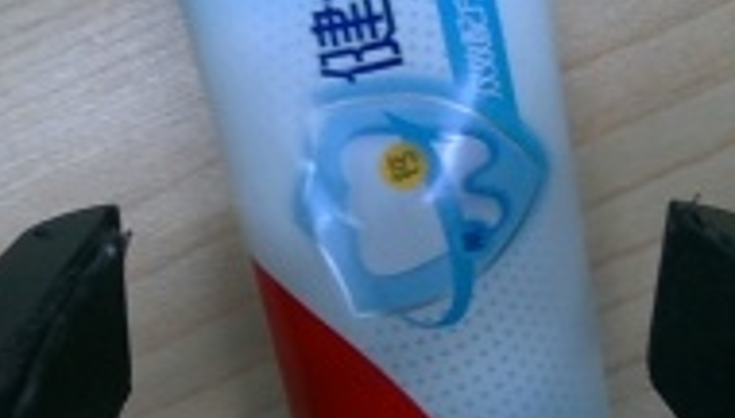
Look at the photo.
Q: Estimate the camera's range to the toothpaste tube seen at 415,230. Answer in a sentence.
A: That's 4.0 inches.
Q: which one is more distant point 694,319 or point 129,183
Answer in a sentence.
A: Point 129,183 lies farther out.
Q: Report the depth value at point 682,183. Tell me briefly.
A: 5.1 inches from the camera.
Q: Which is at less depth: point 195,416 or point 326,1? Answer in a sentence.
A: The closer one is point 326,1.
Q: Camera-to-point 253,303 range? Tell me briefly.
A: Roughly 5.1 inches.
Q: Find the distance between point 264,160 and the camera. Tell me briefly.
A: 4.1 inches.
